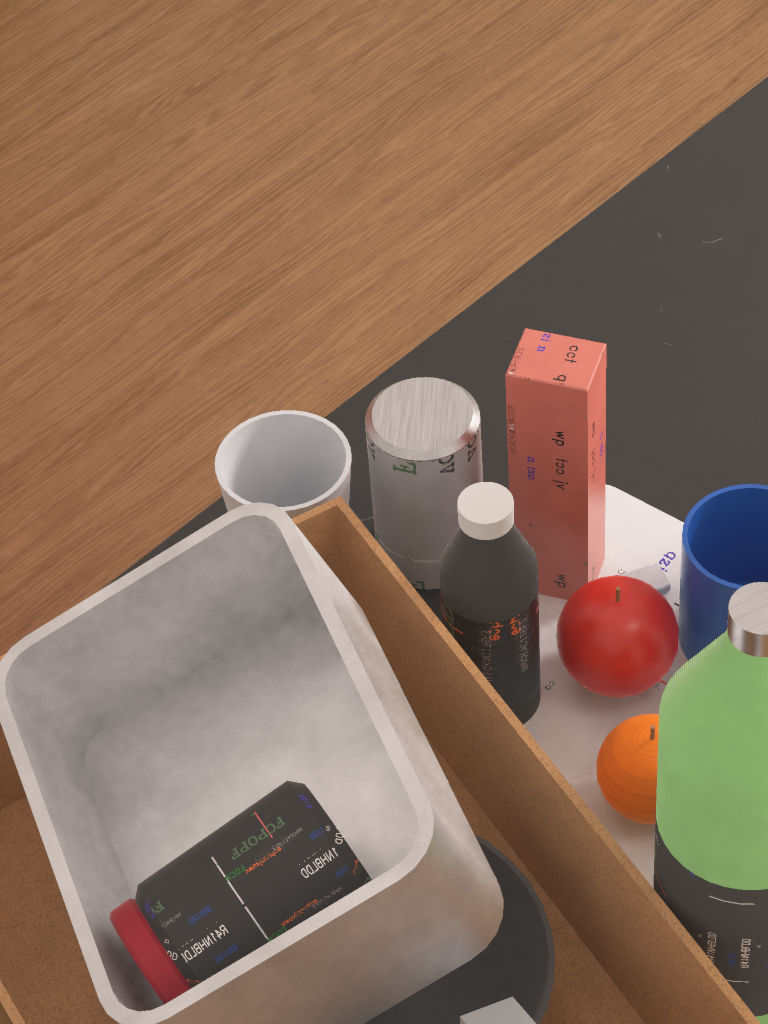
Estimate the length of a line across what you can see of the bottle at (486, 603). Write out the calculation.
Real span ≈ 5.3 cm
Endpoints: (441, 605), (538, 601)
Span in pixels = √((538 - 441)² + (605 - 601)²) = 97 px
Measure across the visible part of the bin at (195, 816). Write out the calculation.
Real span ≈ 20.0 cm
Endpoints: (58, 885), (411, 710)
Span in pixels = √((411 - 58)² + (885 - 710)²) = 394 px
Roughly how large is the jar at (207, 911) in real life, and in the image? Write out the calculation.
Real span ≈ 11.4 cm
Endpoints: (134, 960), (335, 826)
Span in pixels = √((335 - 134)² + (960 - 826)²) = 242 px
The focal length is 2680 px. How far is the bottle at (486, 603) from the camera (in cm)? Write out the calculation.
Distance = focal length × real span / span in pixels = 2680 × 5.3 / 97 = 146.4 cm
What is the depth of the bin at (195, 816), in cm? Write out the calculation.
Distance = focal length × real span / span in pixels = 2680 × 20.0 / 394 = 136.0 cm
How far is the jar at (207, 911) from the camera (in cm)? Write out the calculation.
Distance = focal length × real span / span in pixels = 2680 × 11.4 / 242 = 126.2 cm
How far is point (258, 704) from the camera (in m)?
1.43
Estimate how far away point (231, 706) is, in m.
1.43
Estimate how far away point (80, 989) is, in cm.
142.8
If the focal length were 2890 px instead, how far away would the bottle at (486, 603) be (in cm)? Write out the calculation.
Distance = focal length × real span / span in pixels = 2890 × 5.3 / 97 = 157.9 cm
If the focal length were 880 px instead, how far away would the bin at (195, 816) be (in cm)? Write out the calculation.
Distance = focal length × real span / span in pixels = 880 × 20.0 / 394 = 44.7 cm
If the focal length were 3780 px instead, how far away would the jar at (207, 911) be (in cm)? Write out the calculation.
Distance = focal length × real span / span in pixels = 3780 × 11.4 / 242 = 178.1 cm
